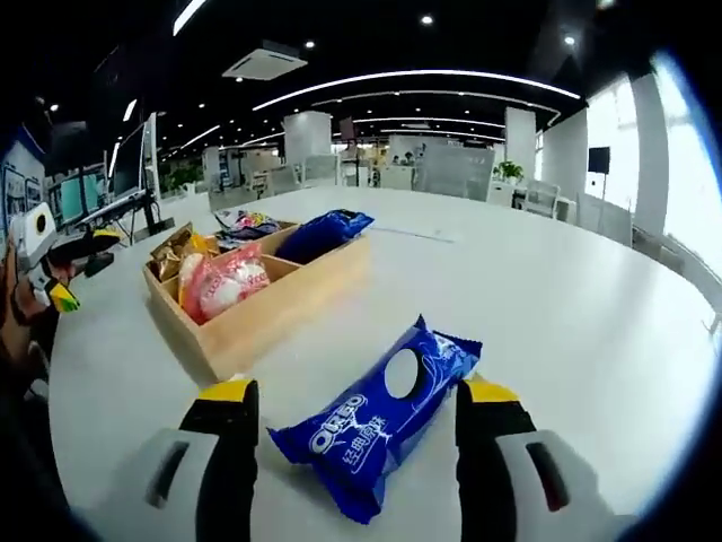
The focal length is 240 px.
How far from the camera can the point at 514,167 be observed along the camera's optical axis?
2.600 metres

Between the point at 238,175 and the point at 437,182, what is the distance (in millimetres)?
5195

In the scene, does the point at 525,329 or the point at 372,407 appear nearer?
the point at 372,407

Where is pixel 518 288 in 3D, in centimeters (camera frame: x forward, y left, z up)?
(23.8, -19.2, -1.6)

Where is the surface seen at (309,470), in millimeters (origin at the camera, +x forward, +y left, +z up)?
(86, 24, -96)

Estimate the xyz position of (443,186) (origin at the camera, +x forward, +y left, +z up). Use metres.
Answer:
(1.142, -0.456, 0.470)

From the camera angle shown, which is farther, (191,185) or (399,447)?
(191,185)

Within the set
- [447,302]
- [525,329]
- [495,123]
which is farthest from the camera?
[495,123]

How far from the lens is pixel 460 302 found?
0.219 m

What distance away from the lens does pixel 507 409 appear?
0.223ft

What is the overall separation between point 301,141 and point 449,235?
5.371 metres

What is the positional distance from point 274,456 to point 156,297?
20.9 centimetres

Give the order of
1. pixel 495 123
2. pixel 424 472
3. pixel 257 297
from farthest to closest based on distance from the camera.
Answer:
pixel 495 123
pixel 257 297
pixel 424 472

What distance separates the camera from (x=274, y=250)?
0.272 metres

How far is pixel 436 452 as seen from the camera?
0.093 meters

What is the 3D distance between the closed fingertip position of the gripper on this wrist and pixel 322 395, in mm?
38

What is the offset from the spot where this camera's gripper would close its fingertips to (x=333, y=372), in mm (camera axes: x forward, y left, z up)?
(21, 28, -9)

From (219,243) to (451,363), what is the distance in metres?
0.265

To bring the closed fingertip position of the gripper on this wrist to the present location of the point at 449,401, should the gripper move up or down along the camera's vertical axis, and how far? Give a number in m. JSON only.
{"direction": "down", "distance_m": 0.021}

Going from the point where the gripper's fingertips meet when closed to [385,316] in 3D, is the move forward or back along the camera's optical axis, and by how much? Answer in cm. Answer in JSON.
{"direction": "forward", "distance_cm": 7.5}

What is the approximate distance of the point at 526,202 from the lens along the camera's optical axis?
222.0cm

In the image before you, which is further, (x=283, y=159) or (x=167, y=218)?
(x=283, y=159)

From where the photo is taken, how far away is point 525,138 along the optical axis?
3.476 m

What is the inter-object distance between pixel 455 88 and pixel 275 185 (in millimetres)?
3960

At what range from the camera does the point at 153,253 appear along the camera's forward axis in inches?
7.43

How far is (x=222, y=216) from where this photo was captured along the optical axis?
0.273 metres

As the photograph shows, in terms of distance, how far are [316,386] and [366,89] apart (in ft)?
18.328
